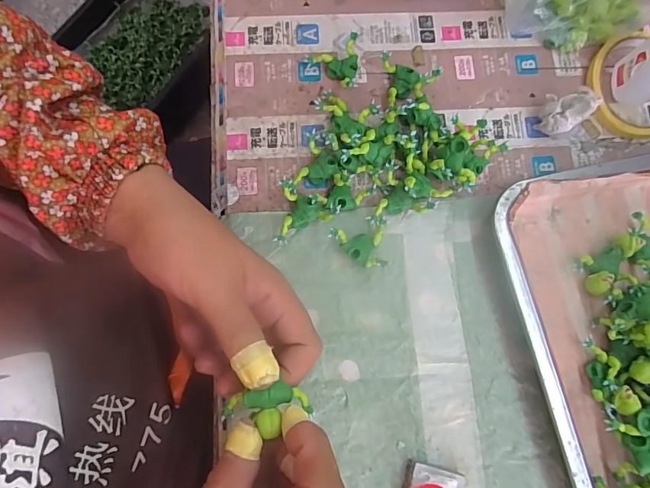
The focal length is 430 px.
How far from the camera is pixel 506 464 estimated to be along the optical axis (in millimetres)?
303

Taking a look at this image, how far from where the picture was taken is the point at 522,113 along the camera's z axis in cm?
36.1

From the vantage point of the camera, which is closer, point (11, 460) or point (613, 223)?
point (11, 460)

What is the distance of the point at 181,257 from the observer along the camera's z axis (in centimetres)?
22.7

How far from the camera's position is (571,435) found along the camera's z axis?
0.941 ft

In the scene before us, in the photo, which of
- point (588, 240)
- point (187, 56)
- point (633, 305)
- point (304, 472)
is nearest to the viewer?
point (304, 472)

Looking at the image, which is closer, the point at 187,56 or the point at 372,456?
the point at 372,456

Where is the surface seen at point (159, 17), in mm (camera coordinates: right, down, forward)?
(-421, -578, 1084)

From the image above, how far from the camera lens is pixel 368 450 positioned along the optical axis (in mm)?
303

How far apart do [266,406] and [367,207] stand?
17.2 cm

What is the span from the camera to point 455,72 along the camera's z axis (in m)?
0.368

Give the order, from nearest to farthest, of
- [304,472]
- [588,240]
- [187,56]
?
[304,472]
[588,240]
[187,56]

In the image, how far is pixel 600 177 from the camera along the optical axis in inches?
12.69

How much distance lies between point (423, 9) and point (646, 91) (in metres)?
0.194

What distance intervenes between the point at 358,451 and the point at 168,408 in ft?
0.450

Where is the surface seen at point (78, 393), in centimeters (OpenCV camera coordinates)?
(-15.9, 9.6, 27.4)

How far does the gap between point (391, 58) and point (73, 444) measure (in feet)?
1.220

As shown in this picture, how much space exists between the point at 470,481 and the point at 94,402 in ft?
0.859

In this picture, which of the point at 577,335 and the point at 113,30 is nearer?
the point at 577,335

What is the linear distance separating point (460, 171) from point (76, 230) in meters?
0.271

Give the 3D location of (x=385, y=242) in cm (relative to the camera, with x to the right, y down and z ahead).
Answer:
(4.8, -0.1, 33.5)

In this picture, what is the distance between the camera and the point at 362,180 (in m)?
0.346

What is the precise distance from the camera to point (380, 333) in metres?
0.319
